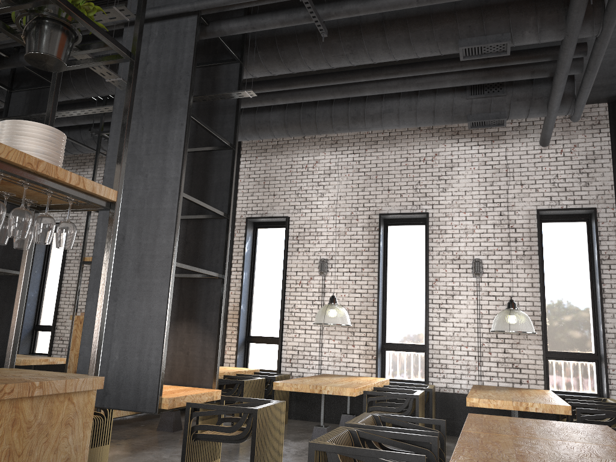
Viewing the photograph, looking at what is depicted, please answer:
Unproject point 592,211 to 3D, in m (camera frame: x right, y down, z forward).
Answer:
(4.19, -0.13, 7.87)

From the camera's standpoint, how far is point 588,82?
19.9 ft

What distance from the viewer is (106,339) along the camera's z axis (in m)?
4.56

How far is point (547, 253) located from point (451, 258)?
1.44 meters

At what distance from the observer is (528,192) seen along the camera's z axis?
818cm

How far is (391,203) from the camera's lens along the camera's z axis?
29.0 ft

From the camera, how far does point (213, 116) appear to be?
5931 millimetres

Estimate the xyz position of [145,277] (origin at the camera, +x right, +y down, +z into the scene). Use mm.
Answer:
(-1397, 489, 4579)

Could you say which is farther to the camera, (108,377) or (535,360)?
(535,360)

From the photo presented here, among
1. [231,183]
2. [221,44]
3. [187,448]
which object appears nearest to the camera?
[187,448]

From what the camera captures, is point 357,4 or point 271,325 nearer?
point 357,4

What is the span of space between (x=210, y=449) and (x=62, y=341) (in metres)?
6.91

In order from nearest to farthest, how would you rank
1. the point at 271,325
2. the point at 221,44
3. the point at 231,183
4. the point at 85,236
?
the point at 231,183 → the point at 221,44 → the point at 85,236 → the point at 271,325

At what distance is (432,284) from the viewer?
8.35m

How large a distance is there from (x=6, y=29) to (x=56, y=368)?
8830 millimetres

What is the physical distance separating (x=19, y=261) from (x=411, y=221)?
577 centimetres

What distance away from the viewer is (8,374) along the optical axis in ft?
8.55

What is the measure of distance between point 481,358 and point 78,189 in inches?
265

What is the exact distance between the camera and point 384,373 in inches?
336

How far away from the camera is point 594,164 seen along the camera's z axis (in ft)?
26.1

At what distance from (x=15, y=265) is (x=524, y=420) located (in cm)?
572

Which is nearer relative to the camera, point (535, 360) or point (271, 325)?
point (535, 360)

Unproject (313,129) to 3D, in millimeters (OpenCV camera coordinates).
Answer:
(85, -1353, 7924)
